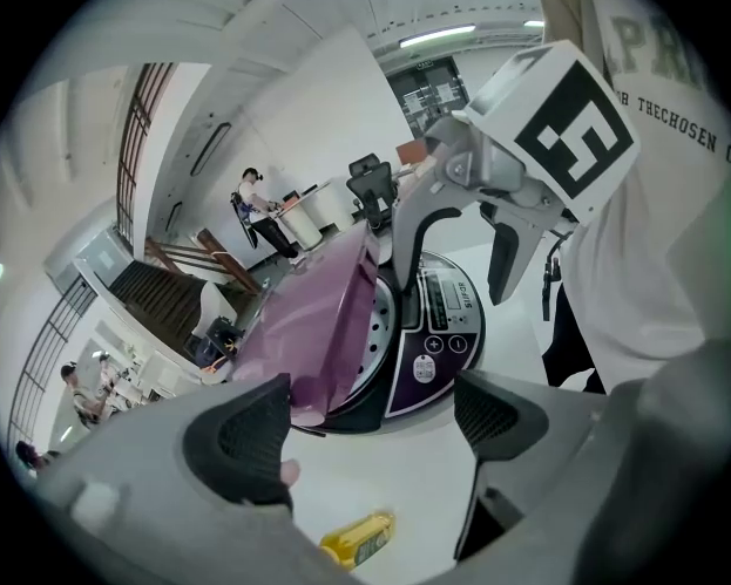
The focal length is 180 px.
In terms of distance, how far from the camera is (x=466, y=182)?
0.276ft

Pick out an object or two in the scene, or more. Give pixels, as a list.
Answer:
- small yellow bottle (358,538)

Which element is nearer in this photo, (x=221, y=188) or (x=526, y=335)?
(x=526, y=335)

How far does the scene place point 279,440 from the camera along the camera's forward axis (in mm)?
62

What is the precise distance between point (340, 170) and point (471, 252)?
2.53m

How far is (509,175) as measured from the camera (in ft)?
0.21

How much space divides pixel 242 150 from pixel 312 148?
1209 millimetres

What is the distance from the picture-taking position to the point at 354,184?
175.1 cm

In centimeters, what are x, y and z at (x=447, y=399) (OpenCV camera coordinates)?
(6.2, 8.2, 11.5)

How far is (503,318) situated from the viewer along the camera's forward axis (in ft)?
1.00

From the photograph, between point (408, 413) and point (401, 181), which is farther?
point (401, 181)

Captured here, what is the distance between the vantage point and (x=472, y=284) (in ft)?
0.58

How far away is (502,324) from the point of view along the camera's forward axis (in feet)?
0.98

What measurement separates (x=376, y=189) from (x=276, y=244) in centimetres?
161.2

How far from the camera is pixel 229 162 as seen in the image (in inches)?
82.41

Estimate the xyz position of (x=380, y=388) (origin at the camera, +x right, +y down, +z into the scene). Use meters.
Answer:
(0.014, 0.092, 0.157)

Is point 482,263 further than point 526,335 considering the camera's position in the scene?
Yes

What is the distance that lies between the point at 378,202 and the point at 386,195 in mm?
130
